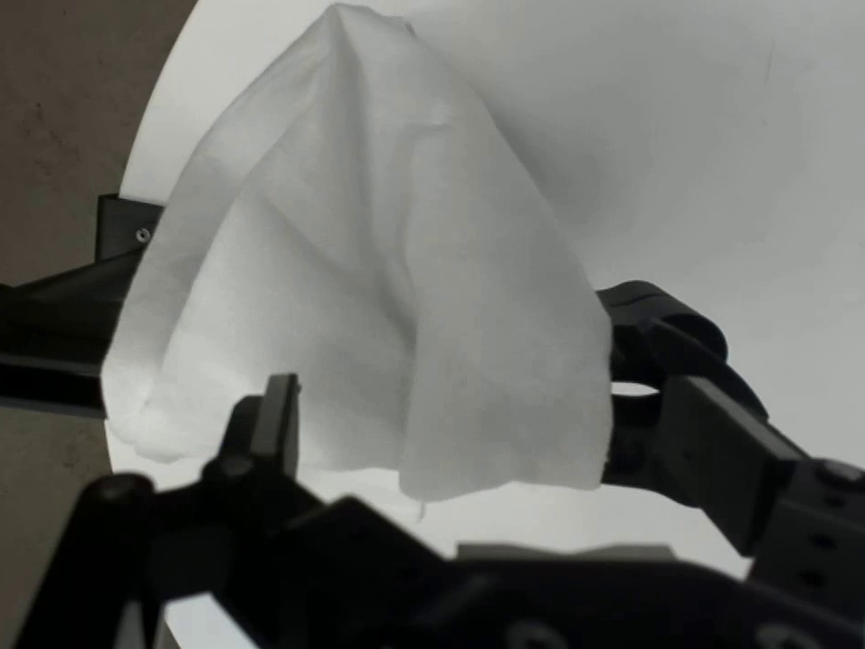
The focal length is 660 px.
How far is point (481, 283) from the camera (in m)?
0.185
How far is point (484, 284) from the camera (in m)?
0.185
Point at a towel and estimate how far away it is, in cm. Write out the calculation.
Pixel: (352, 270)
Edges: (162, 217), (594, 290)
Apparent span = √((594 - 162)² + (290 - 217)²) = 438 px
True span ≈ 13.8 cm
Distance = focal length × true span / apparent span = 660 × 13.8 / 438 = 20.8 cm
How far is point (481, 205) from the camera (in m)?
0.200
